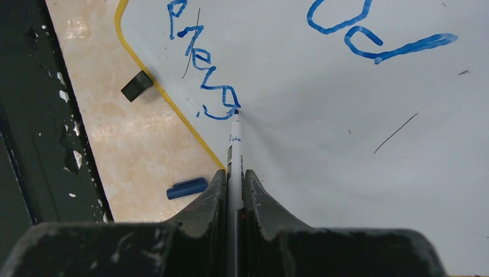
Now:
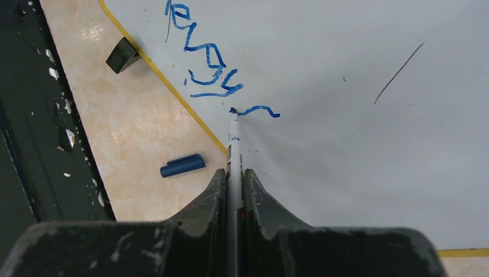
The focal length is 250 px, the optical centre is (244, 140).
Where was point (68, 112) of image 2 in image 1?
[77, 134]
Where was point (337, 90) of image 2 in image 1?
[342, 139]
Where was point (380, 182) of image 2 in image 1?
[374, 216]
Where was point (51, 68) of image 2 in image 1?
[61, 91]
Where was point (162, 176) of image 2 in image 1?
[168, 198]
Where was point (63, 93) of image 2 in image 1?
[72, 115]
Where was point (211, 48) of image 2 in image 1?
[228, 90]
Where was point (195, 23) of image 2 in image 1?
[214, 67]
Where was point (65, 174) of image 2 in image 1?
[70, 194]
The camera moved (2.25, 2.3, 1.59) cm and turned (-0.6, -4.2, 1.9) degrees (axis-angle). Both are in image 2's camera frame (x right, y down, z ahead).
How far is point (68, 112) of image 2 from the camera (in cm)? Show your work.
Same point in image 1: (77, 134)
Lens distortion: small
With the camera's turn undone = (77, 134) rotated by (0.6, 4.2, -1.9) degrees = (102, 137)
Parallax in x = 102 − 68 = 34 px
Pixels from centre = 102 − 244 = -142 px
Depth = (focal length × move right − pixels from centre × move ahead) / parallax = (250 × 2.25 − (-142) × 1.59) / 34 = (562.5 − (-225.78)) / 34 = 788.28 / 34 = 23.2 cm
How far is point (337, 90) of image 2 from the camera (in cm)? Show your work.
Same point in image 1: (342, 139)
Lens distortion: small
With the camera's turn undone = (342, 139) rotated by (0.6, 4.2, -1.9) degrees = (364, 133)
Parallax in y = 133 − 90 = 43 px
Pixels from centre = 133 − 140 = -7 px
Depth = (focal length × move down − pixels from centre × move ahead) / parallax = (250 × 2.3 − (-7) × 1.59) / 43 = (575 − (-11.13)) / 43 = 586.13 / 43 = 13.6 cm
